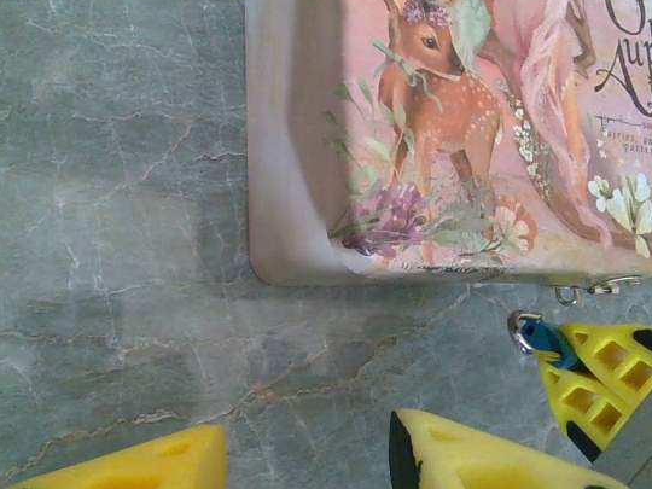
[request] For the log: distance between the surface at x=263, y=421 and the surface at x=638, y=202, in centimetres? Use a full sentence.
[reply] The direct distance between the surface at x=263, y=421 and the surface at x=638, y=202 works out to 16.6 centimetres.
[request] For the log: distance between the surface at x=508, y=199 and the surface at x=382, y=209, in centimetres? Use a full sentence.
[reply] The direct distance between the surface at x=508, y=199 and the surface at x=382, y=209 works out to 4.8 centimetres.
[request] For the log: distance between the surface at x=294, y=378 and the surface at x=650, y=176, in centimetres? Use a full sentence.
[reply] The direct distance between the surface at x=294, y=378 and the surface at x=650, y=176 works out to 16.1 centimetres.
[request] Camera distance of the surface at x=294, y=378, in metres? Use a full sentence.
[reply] In this image, the depth of the surface at x=294, y=378 is roughly 0.197 metres.
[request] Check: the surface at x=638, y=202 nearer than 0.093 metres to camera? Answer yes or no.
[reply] no
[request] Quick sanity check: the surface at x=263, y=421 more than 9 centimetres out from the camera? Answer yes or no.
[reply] yes
